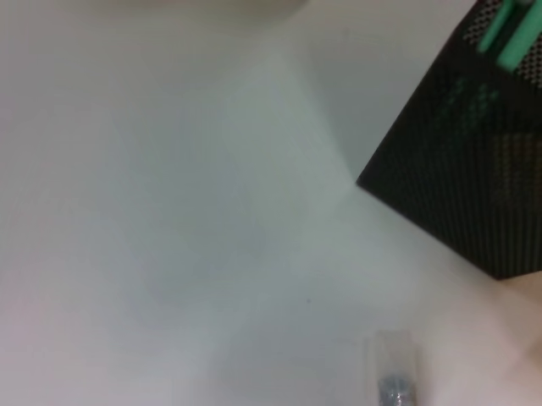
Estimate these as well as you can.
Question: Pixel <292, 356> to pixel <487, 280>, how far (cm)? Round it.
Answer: 8 cm

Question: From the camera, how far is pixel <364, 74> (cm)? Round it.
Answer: 23 cm

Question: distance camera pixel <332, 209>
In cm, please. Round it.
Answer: 21 cm

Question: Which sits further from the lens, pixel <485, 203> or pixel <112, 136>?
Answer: pixel <112, 136>

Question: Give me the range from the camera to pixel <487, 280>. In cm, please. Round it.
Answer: 21 cm

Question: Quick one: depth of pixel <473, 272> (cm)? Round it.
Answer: 21 cm

